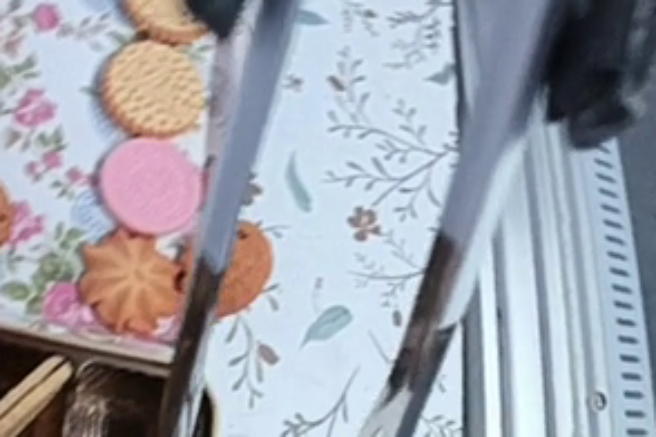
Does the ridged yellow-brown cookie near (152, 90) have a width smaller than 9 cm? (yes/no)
yes

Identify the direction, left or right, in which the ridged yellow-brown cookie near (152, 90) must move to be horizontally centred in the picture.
right

